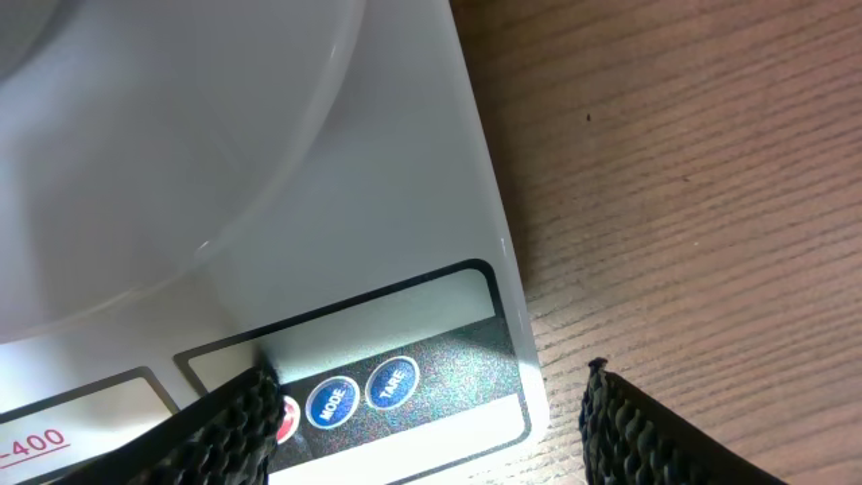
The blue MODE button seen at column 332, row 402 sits 2.2cm from the gripper's fingertips.
